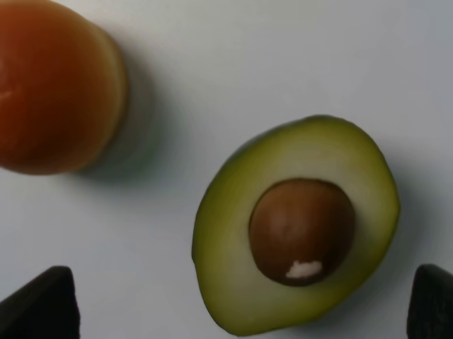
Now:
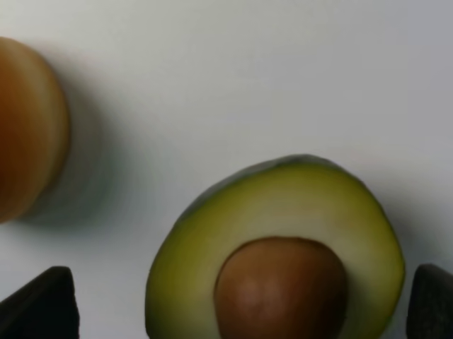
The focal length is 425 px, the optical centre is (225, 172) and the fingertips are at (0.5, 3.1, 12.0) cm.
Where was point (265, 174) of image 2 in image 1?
[296, 127]
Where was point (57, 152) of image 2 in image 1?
[119, 115]
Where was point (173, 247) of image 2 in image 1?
[218, 183]
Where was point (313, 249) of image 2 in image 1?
[329, 189]
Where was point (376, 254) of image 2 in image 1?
[377, 196]
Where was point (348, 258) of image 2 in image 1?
[356, 198]
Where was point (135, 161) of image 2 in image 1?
[181, 125]
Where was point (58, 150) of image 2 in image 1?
[120, 112]
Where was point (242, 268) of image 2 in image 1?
[275, 201]
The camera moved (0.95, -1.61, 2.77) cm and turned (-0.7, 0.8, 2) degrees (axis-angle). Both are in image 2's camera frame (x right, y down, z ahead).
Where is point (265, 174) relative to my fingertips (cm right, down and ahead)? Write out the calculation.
Match in image 1: (296, 127)
Lens distortion: small
Corrected for the turn = (296, 127) rotated by (0.7, -0.8, -2) degrees = (288, 120)
Shift in y = 120 - 174 = -54 px
Pixels from centre = 120 - 172 = -52 px
Depth = (focal length × move down - pixels from centre × move ahead) / shift = (425 × (-1.61) - (-52) × 2.77) / (-54) = (-684.25 - (-144.04)) / (-54) = -540.21 / (-54) = 10.0 cm
Right of the camera = (x - centre x) × depth / focal length = (265 - 225) × 10.0 / 425 = 0.9 cm
Down from the camera = (y - centre y) × depth / focal length = (174 - 172) × 10.0 / 425 = 0.0 cm
From the fingertips = (right, down, depth) - fingertips = (0.9, 0.0, 10.0) - (0.5, 3.1, 12.0) = (0.4, -3.1, -2.0) cm
If I closed now, would that point be between the fingertips? no
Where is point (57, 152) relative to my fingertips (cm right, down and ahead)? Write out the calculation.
Match in image 1: (119, 115)
Lens distortion: small
Corrected for the turn = (119, 115) rotated by (0.7, -0.8, -2) degrees = (110, 113)
Shift in x = 110 - 57 = 53 px
Pixels from centre = 110 - 225 = -115 px
Depth = (focal length × move right - pixels from centre × move ahead) / shift = (425 × 0.95 - (-115) × 2.77) / 53 = (403.75 - (-318.55)) / 53 = 722.3 / 53 = 13.6 cm
Right of the camera = (x - centre x) × depth / focal length = (57 - 225) × 13.6 / 425 = -5.4 cm
Down from the camera = (y - centre y) × depth / focal length = (152 - 172) × 13.6 / 425 = -0.6 cm
From the fingertips = (right, down, depth) - fingertips = (-5.4, -0.6, 13.6) - (0.5, 3.1, 12.0) = (-5.9, -3.7, 1.6) cm
If I closed now, would that point be between the fingertips? no
